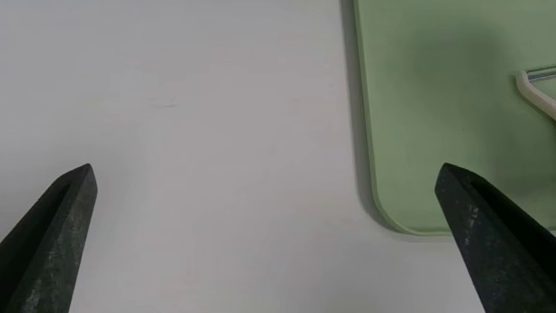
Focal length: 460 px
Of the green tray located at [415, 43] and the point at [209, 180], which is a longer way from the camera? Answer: the green tray located at [415, 43]
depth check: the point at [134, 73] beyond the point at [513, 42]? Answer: no
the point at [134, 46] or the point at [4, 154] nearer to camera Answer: the point at [4, 154]
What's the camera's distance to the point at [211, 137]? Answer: 32.1 cm
